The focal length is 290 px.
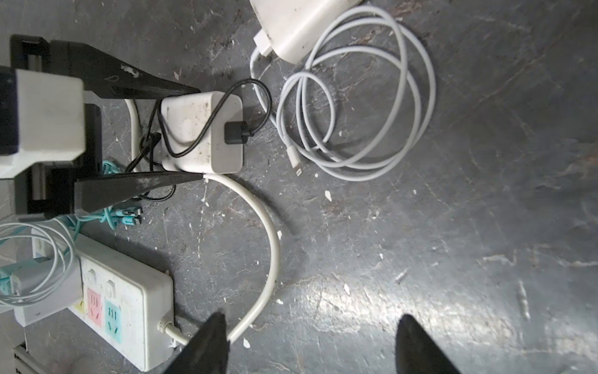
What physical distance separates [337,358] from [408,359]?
13.2cm

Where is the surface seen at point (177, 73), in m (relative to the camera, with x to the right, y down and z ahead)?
(-0.110, -0.098, 0.261)

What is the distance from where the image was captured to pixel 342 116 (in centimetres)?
17.5

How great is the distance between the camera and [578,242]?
0.396ft

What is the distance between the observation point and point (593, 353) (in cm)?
12.4

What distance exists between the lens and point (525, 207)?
12.9 cm

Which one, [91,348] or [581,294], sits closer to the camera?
[581,294]

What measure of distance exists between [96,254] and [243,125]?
24.8 centimetres

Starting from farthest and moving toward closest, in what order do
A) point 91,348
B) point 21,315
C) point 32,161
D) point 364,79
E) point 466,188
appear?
point 91,348
point 21,315
point 364,79
point 466,188
point 32,161

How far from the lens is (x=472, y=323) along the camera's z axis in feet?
0.491

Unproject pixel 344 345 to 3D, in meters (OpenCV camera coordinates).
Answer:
(0.030, 0.095, 0.196)

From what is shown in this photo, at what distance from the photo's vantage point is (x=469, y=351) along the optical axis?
153 millimetres

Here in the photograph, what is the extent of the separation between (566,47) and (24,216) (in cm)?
28.6

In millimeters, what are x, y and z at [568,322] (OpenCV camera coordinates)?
(119, 55, 127)

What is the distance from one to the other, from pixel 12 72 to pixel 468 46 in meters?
0.192

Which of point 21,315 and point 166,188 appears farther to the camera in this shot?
point 21,315

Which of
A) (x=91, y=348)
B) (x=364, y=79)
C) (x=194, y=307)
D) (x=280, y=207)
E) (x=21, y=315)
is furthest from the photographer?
(x=91, y=348)

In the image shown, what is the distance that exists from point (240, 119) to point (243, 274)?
11.6 centimetres

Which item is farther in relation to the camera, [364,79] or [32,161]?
[364,79]

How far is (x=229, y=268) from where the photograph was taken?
0.251 m

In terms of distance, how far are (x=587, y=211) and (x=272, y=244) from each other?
16.6 cm

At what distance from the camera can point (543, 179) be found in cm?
12.4

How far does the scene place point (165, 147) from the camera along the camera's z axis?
0.730 ft
